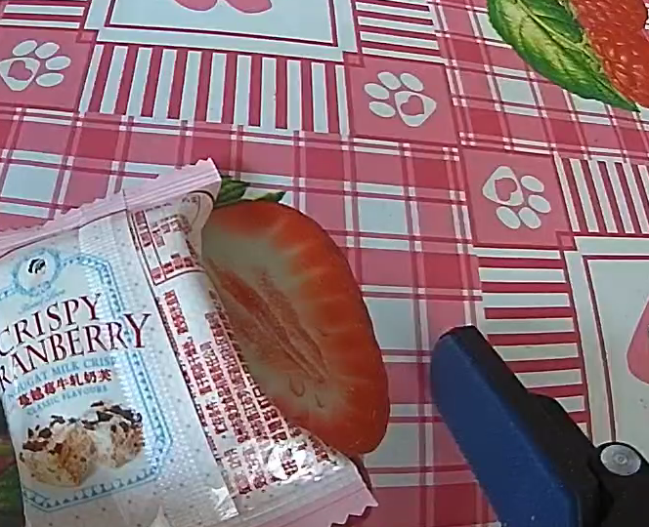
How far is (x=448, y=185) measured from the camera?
146mm

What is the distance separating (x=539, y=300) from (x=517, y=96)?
63mm

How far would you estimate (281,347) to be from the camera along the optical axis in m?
0.120

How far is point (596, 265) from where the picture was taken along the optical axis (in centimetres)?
14.4

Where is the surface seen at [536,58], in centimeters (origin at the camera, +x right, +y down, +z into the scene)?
(6.9, -6.0, 17.4)

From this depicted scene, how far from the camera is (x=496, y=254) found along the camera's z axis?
0.140 m

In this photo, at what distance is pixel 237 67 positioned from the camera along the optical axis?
0.149 metres

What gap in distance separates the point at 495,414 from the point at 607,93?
0.127m

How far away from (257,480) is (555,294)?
8.5cm

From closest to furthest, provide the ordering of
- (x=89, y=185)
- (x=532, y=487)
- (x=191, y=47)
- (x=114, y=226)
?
1. (x=532, y=487)
2. (x=114, y=226)
3. (x=89, y=185)
4. (x=191, y=47)

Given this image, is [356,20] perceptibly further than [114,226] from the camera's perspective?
Yes

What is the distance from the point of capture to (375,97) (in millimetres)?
154

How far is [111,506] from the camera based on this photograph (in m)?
0.084

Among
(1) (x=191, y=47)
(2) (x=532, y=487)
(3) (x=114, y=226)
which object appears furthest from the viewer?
(1) (x=191, y=47)

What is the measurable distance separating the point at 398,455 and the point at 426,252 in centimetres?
4.6

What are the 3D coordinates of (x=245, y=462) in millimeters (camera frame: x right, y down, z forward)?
(-11, 31, 89)

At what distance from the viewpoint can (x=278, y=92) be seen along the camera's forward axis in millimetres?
148

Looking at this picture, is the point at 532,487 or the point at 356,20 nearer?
the point at 532,487

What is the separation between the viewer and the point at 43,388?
0.088 meters

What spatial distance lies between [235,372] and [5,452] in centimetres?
4.8

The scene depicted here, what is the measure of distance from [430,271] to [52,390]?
0.083m

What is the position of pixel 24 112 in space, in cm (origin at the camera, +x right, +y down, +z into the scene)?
(-7.2, -3.6, 13.0)
